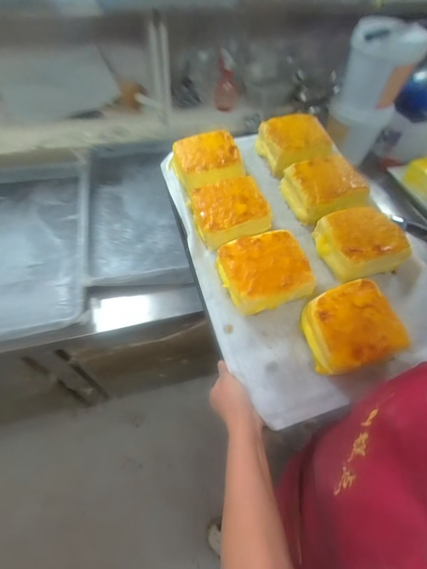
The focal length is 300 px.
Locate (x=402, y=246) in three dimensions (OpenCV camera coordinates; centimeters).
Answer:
(30.0, -6.1, 47.4)

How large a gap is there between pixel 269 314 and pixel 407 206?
2.133 ft

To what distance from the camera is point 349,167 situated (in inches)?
21.34

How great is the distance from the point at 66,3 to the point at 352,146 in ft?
2.87

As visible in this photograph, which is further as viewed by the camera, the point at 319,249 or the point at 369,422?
the point at 319,249

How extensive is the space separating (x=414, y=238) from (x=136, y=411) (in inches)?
44.88

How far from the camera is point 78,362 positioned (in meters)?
0.82

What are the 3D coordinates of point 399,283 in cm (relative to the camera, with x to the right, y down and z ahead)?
(30.9, -0.2, 49.3)

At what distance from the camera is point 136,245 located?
0.82 metres

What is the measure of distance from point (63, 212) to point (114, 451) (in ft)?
2.94

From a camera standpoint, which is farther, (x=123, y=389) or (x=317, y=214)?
(x=123, y=389)

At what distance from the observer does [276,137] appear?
571 mm

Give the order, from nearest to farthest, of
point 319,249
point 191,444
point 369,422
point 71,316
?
1. point 369,422
2. point 319,249
3. point 71,316
4. point 191,444

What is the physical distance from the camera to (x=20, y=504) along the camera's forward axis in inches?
41.02

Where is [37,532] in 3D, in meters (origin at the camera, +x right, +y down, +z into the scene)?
(-0.594, 0.838, 1.005)

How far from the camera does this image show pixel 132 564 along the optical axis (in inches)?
37.69

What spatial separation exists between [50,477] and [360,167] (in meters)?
1.52

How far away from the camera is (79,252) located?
75.8cm

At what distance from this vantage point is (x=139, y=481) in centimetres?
108.3

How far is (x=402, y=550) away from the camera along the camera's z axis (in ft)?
0.59

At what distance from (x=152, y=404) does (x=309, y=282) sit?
3.170 ft

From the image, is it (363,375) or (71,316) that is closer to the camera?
(363,375)

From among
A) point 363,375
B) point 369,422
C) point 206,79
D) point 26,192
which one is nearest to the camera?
point 369,422
